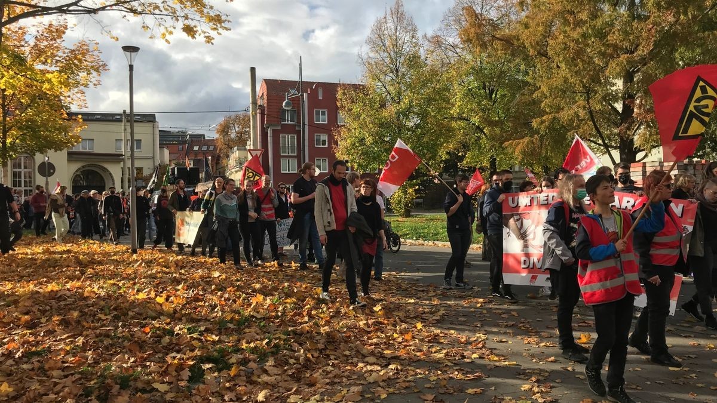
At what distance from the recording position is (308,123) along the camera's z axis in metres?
68.3

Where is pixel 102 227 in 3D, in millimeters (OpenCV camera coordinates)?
(-11284, 1159, 25922)

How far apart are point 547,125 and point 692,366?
18.2m

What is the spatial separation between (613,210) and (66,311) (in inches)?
239

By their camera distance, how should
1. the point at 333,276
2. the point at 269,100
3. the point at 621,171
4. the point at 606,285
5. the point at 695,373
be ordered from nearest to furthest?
the point at 606,285
the point at 695,373
the point at 621,171
the point at 333,276
the point at 269,100

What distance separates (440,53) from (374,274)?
31.8m

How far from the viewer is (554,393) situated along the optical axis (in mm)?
4680

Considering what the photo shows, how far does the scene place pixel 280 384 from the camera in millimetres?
4980

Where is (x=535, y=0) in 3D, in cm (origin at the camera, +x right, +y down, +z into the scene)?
(693, -786, 2302)

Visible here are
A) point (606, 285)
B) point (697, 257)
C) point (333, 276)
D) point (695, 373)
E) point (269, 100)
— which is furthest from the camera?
point (269, 100)

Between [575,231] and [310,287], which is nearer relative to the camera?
[575,231]

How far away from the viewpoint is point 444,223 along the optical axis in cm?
2797

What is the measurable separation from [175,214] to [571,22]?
48.4 feet

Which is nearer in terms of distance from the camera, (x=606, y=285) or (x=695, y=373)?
(x=606, y=285)

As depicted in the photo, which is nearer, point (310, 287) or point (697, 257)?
point (697, 257)

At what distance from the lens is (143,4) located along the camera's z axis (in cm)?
1077

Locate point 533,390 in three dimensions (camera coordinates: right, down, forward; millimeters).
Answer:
(1410, 1523, 4730)

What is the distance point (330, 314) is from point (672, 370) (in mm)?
3759

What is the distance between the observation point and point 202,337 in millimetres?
5980

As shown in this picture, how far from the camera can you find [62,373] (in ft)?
15.9

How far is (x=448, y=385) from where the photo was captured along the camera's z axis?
4887 millimetres

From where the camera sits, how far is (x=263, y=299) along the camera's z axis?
7852mm

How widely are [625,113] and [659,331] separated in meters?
18.4
